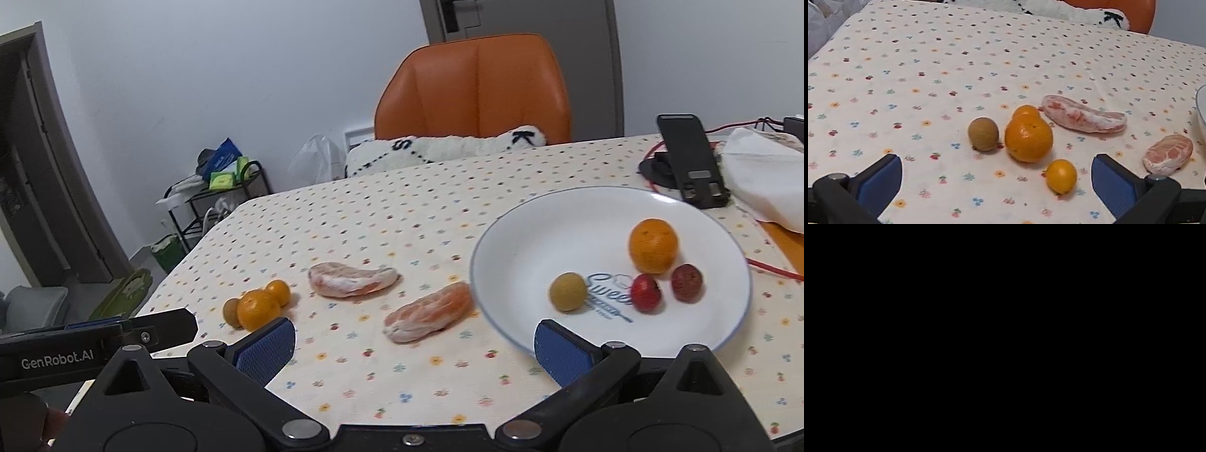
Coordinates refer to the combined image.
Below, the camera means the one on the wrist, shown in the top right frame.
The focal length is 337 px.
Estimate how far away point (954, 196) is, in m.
0.232
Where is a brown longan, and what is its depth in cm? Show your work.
Location: (983, 134)
Endpoints: (979, 117), (988, 151)
Apparent size = √((988 - 979)² + (151 - 117)²) = 35 px
Real size ≈ 2.9 cm
Depth = focal length × real size / apparent size = 337 × 2.9 / 35 = 27.9 cm
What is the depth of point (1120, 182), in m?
0.111
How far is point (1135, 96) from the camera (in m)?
0.397
